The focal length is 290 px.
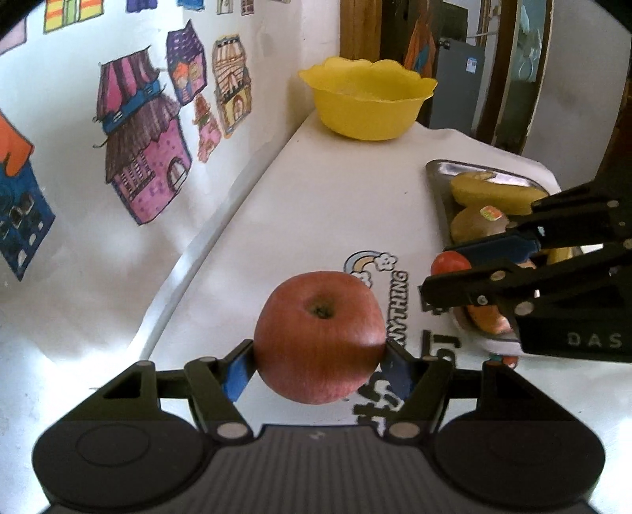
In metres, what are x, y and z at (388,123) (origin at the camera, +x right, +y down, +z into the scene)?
(0.099, -0.213, 0.373)

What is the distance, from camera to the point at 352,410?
163 millimetres

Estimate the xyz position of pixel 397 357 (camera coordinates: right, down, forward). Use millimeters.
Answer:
(33, 35, 115)

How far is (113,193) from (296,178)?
237mm

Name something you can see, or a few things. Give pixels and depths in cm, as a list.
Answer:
- red apple (319,336): 12.2 cm
- yellow bowl (367,105): 34.1 cm

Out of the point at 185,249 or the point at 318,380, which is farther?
the point at 185,249

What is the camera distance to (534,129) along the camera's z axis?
1.130 metres

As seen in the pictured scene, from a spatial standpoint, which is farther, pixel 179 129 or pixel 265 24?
pixel 265 24

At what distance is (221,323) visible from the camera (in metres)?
0.202

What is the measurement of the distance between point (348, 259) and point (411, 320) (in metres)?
0.076

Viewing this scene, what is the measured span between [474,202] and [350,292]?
0.678 feet

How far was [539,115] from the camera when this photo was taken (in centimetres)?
105.0

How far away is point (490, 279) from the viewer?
0.358 feet

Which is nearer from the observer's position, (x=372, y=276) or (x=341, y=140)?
(x=372, y=276)

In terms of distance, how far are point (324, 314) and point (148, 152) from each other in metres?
0.148

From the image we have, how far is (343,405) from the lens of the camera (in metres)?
0.166

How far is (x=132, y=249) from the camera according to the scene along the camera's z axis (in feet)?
0.504

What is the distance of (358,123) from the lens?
0.377 meters
